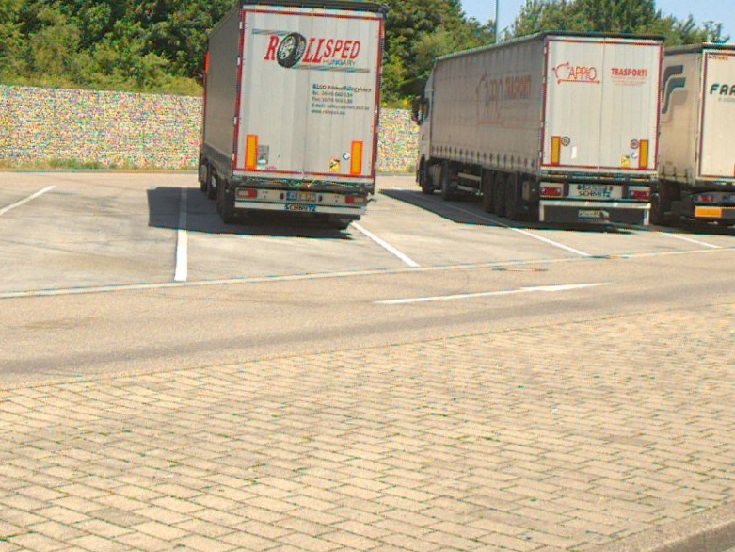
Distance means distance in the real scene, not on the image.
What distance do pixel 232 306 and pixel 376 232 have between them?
13597 mm

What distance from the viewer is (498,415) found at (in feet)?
28.5

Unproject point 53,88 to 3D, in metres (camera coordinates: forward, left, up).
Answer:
(50.76, 10.67, 6.05)

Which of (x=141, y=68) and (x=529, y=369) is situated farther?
(x=141, y=68)

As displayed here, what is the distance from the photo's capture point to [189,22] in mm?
58486

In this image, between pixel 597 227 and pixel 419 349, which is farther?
pixel 597 227

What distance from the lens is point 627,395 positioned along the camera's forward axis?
9.57 metres

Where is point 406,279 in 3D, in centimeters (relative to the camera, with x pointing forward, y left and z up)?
(1980, -49, -4)

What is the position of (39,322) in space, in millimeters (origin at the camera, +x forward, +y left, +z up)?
(13500, 2944, -408)

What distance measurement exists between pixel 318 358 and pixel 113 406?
7.58ft

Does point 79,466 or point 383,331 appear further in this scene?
point 383,331

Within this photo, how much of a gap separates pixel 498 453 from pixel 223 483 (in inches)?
59.5

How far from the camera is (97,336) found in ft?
41.1

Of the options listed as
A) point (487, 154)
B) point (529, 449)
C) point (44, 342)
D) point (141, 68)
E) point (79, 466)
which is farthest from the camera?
point (141, 68)

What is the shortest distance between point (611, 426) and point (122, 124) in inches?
1809

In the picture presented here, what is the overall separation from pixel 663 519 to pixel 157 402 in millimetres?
3198

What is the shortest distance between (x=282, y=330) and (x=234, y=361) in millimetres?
3217

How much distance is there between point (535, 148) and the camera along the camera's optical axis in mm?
32741

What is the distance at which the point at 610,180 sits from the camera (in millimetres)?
34477

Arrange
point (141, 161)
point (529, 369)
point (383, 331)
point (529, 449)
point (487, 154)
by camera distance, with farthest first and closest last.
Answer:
1. point (141, 161)
2. point (487, 154)
3. point (383, 331)
4. point (529, 369)
5. point (529, 449)

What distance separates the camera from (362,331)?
43.8 ft

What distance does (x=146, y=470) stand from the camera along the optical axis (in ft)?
22.2

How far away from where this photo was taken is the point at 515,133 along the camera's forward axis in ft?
114
